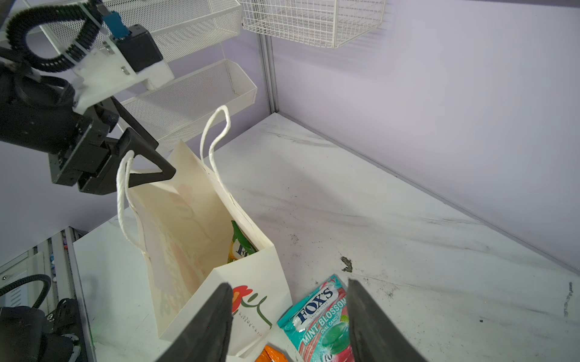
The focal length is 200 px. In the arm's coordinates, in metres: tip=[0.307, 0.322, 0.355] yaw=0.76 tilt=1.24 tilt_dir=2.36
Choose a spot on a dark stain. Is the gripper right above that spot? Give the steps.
Dark stain: pixel (347, 263)
Where the gripper would land: (304, 359)
Error right in the picture ≈ 0.100 m
Error up in the picture ≈ 0.141 m
Picture right, in the arm's axes = (cos(yaw), sin(yaw)) = (cos(0.76), sin(0.76)) = (0.725, 0.689)
Picture up, in the arm's axes = (-sin(yaw), cos(yaw)) = (-0.689, 0.725)
Move = error right × picture right + error up × picture up = 0.100 × (0.725, 0.689) + 0.141 × (-0.689, 0.725) = (-0.025, 0.171) m
Goal = tip + move = (0.307, 0.322) + (-0.025, 0.171) = (0.282, 0.493) m
Length of the move = √((-0.025)² + 0.171²) = 0.173 m
Lined up (within 0.02 m)? 0.173 ≥ 0.02, so no
